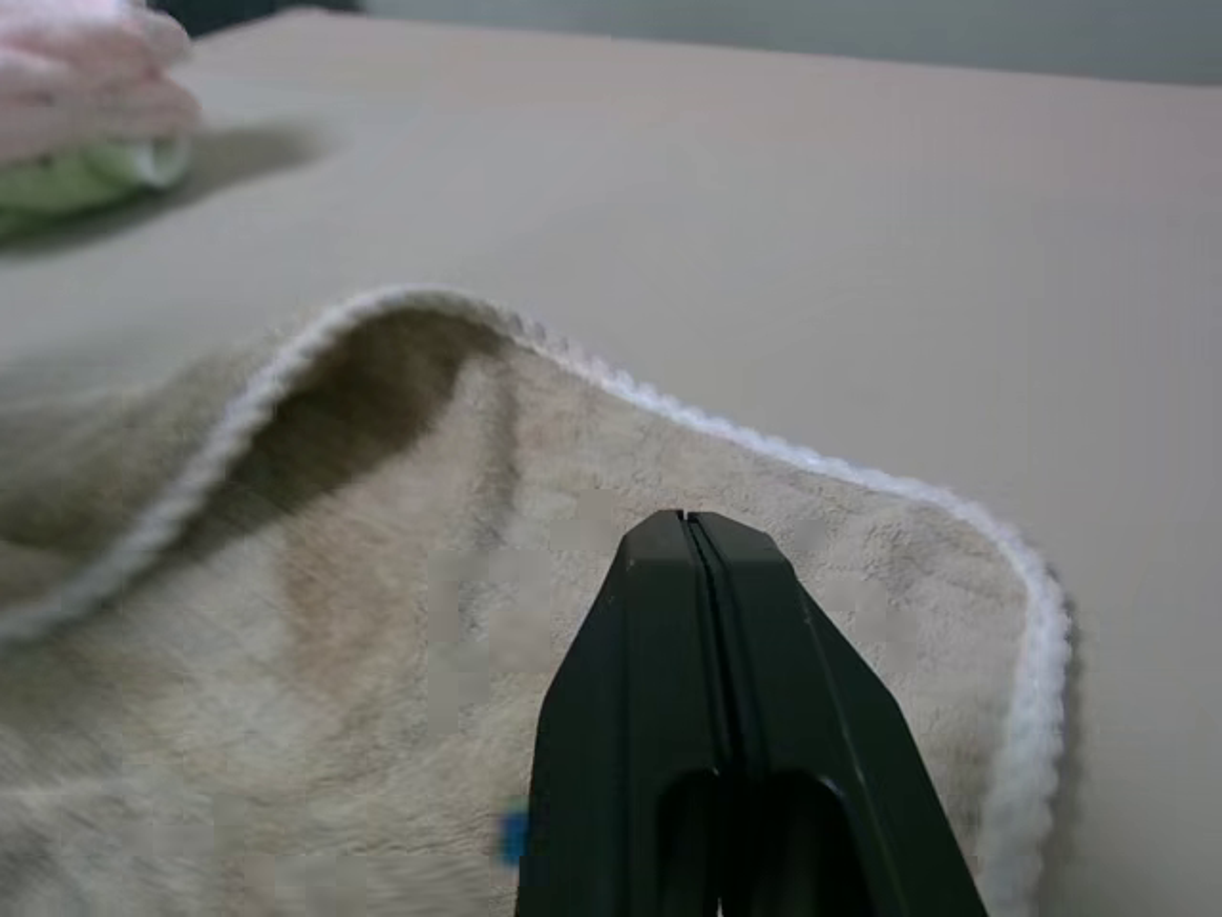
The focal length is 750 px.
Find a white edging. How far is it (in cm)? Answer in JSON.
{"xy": [1016, 822], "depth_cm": 13.8}
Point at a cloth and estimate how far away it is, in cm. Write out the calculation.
Pixel: (104, 172)
Edges: (81, 148), (98, 205)
Size in pixels = sqrt((98 - 81)**2 + (205 - 148)**2) = 59 px
Physical size ~ 2.7 cm
Depth = focal length * physical size / size in pixels = 750 * 2.7 / 59 = 34.3 cm
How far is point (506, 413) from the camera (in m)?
0.227
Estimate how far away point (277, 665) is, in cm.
17.0
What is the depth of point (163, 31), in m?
0.334
